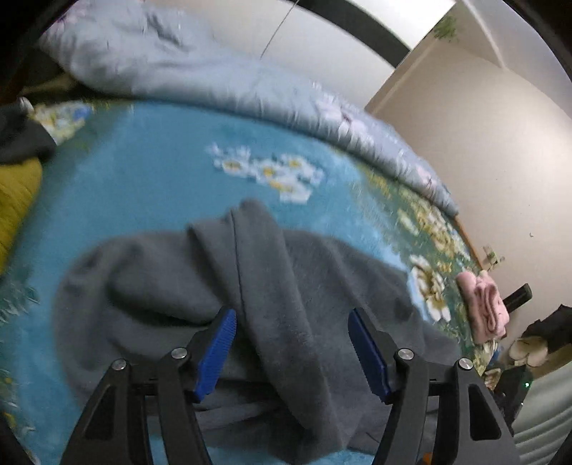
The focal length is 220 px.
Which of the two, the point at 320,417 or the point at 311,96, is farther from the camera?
the point at 311,96

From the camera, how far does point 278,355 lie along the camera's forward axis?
122mm

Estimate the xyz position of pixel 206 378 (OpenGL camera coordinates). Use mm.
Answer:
(-30, -45, -65)

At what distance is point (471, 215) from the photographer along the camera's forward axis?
165.0 centimetres

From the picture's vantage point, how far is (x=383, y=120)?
2.722 m

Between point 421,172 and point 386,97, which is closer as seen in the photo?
point 421,172

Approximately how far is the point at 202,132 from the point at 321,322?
1.190ft

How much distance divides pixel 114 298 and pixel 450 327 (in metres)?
0.532

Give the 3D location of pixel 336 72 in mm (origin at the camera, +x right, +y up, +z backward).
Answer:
(372, 1423, -1296)

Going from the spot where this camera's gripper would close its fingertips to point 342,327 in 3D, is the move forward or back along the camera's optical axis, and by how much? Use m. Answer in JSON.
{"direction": "forward", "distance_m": 0.023}

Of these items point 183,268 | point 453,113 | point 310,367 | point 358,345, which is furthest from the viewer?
point 453,113

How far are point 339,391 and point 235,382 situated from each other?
71 mm

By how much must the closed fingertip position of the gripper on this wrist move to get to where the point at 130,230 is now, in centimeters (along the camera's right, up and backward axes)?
(-16.2, 5.6, -5.0)

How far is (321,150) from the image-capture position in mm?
500

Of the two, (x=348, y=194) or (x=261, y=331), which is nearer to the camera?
(x=261, y=331)

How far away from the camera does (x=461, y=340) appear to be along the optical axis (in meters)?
0.353

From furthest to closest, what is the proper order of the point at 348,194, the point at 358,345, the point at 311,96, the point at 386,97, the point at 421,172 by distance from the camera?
the point at 386,97 > the point at 421,172 > the point at 311,96 > the point at 348,194 > the point at 358,345

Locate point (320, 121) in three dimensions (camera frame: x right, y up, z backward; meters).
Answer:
(0.079, 0.335, -0.491)

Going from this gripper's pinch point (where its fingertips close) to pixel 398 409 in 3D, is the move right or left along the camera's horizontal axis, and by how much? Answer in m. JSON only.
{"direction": "right", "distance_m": 0.032}

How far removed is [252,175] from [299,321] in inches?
10.15

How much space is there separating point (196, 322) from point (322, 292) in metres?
0.094

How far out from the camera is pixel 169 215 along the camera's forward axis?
21.5 cm

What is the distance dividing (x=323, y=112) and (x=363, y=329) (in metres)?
0.587

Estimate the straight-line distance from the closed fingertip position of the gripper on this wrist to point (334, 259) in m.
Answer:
0.067

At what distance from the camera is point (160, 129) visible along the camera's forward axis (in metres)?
0.282

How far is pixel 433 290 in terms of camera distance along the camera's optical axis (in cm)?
39.1

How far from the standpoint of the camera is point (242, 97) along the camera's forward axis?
392 millimetres
